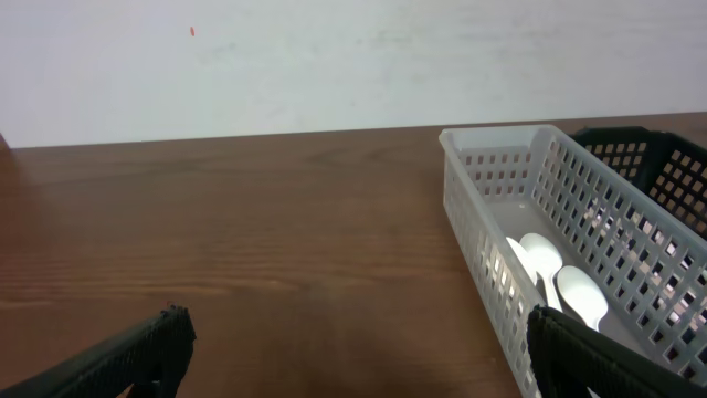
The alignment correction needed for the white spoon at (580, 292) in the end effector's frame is 18.5 centimetres right and 12.5 centimetres down.
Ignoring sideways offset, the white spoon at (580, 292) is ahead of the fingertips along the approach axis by 15.9 centimetres.
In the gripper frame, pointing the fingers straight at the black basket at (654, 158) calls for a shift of 31.8 centimetres right and 5.5 centimetres down.
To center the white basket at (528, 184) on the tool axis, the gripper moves 19.5 centimetres right and 9.0 centimetres down.
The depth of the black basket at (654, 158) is 37.7 centimetres.
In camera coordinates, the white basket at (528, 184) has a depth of 40.4 centimetres.
